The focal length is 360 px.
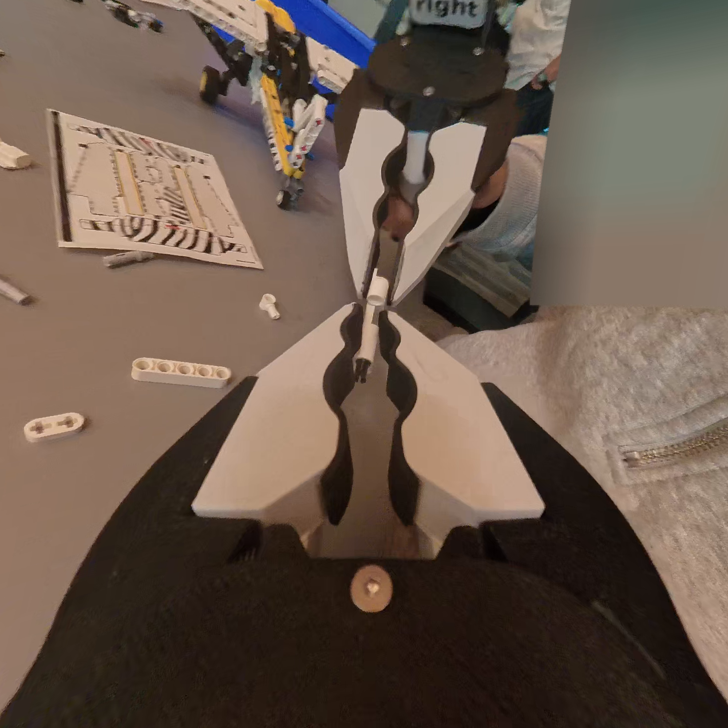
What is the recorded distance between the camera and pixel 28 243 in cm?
17.5

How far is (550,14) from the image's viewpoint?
4.729ft

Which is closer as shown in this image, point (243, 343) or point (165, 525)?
point (165, 525)

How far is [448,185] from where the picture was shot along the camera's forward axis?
0.159m

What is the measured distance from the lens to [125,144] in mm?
254

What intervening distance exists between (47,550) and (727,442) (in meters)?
0.237

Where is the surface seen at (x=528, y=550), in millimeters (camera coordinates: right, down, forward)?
(27, 30, 59)

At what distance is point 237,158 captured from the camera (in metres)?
0.323

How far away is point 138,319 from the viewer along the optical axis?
0.589ft

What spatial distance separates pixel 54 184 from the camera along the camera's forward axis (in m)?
0.202

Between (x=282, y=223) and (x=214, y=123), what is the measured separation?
0.149 m

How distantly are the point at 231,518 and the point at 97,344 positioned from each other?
14.1 centimetres

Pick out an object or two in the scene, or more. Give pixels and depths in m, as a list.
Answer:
- two-hole link (54, 426): 0.135 m
- grey table (90, 324): 0.167 m
- white five-hole beam (180, 372): 0.165 m
- striped sticker sheet (136, 191): 0.228 m
- small connector (269, 305): 0.222 m

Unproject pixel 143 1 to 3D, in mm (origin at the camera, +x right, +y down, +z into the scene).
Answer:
(-284, -471, 449)

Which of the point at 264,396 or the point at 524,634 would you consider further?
the point at 264,396

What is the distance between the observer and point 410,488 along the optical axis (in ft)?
0.239

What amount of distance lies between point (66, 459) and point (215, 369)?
0.203ft
